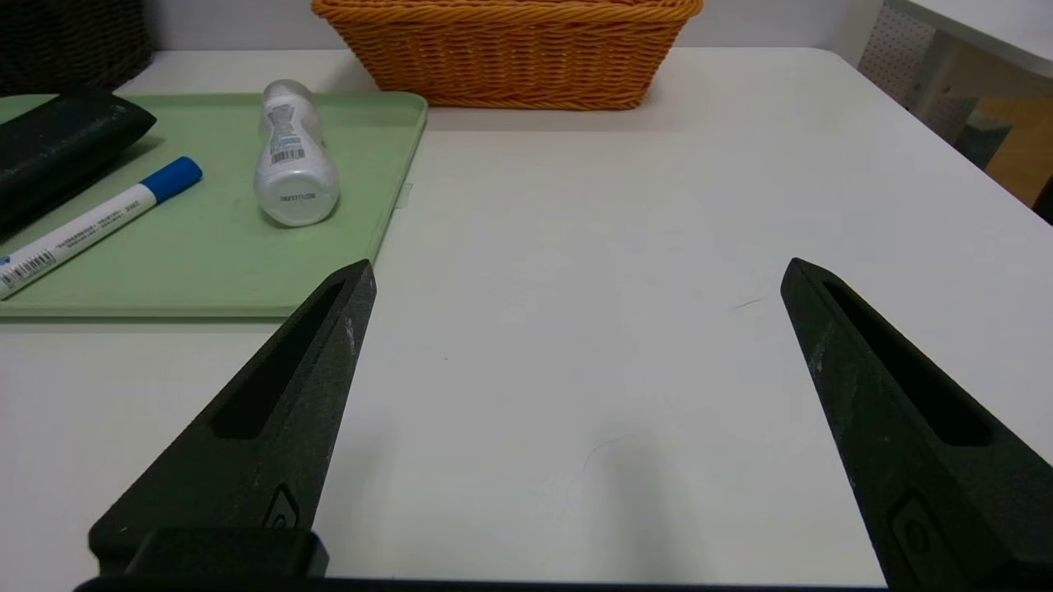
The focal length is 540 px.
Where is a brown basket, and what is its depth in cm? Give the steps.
Location: (521, 54)
Opposite edges: (355, 55), (665, 55)
Apparent span = 665 - 355 = 310 px
Actual span ≈ 24.2 cm
Depth = focal length * actual span / apparent span = 540 * 24.2 / 310 = 42.2 cm
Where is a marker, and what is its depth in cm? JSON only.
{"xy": [56, 247], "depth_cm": 28.8}
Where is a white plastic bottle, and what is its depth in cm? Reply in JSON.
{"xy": [298, 186], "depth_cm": 30.2}
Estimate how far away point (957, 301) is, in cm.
27.1
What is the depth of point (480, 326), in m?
0.261
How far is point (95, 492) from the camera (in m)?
0.197
